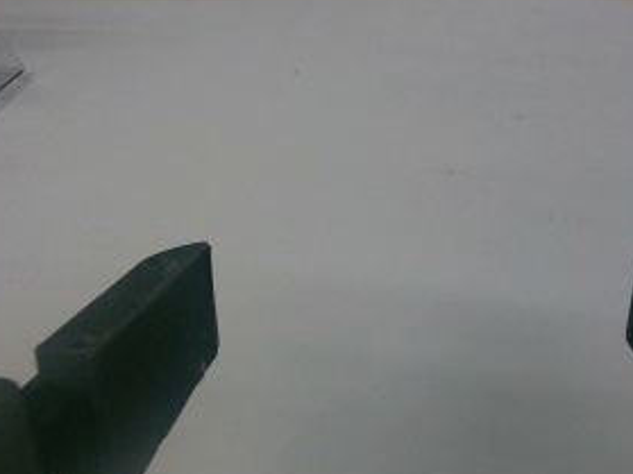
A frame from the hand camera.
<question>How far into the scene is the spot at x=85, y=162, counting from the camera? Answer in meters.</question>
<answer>around 0.298 meters</answer>
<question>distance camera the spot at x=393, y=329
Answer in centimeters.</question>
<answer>around 19.0 centimeters</answer>
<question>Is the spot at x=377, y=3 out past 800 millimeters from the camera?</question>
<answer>no</answer>
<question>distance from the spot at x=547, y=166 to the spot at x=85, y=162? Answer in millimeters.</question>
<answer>around 252 millimeters</answer>
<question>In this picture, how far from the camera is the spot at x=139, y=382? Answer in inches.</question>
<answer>around 2.9 inches</answer>
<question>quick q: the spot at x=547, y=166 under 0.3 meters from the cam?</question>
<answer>yes</answer>
